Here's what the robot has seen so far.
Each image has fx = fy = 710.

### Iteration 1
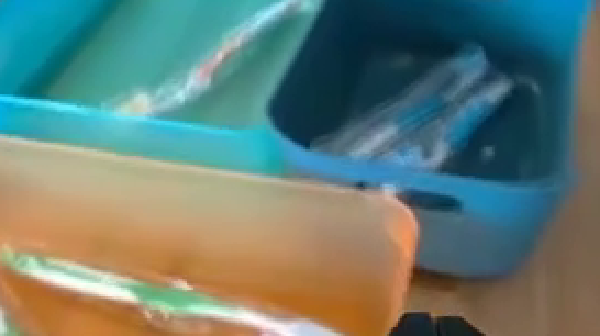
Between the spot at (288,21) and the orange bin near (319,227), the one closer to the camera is the orange bin near (319,227).
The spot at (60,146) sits 33.9cm from the camera.

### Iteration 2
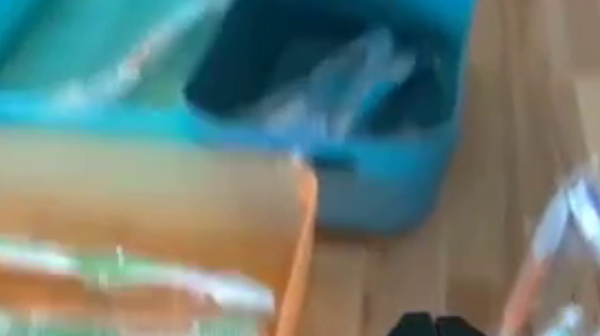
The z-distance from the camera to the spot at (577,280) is 35.8cm.
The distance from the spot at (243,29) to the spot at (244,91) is 3.7cm.
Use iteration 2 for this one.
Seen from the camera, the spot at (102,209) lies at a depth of 39.8cm.
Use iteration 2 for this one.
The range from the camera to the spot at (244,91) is 44.9cm.
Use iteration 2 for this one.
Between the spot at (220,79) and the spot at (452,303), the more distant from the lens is the spot at (220,79).
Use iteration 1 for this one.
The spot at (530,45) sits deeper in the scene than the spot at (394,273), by 13.3cm.
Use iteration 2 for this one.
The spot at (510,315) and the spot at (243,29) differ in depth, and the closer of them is the spot at (510,315).
